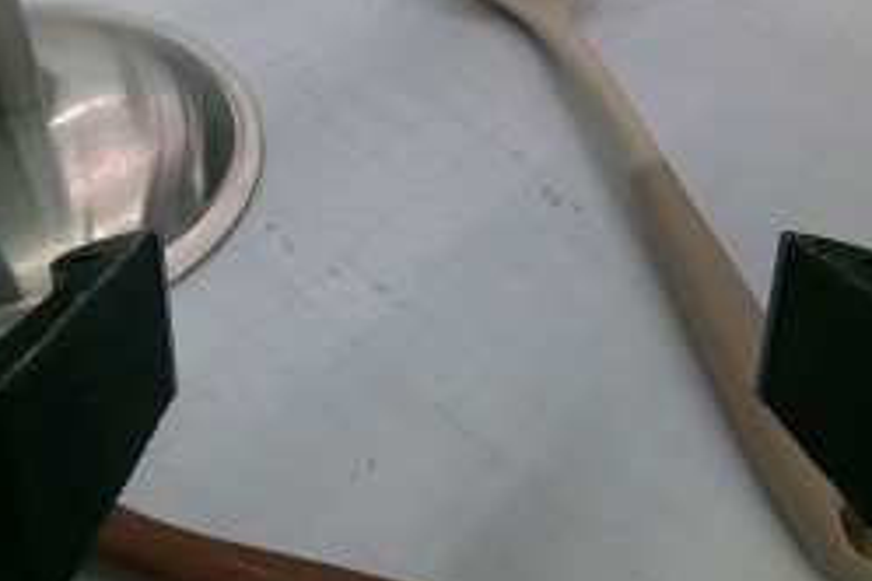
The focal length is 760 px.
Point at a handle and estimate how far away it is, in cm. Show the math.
Pixel: (723, 313)
Opposite edges: (687, 311), (743, 282)
Size in the image = √((743 − 687)² + (311 − 282)²) = 63 px
Real size ≈ 1.8 cm
Depth = focal length × real size / size in the image = 760 × 1.8 / 63 = 21.7 cm
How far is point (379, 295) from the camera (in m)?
0.222
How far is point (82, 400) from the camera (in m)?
0.078
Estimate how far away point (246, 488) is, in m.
0.180
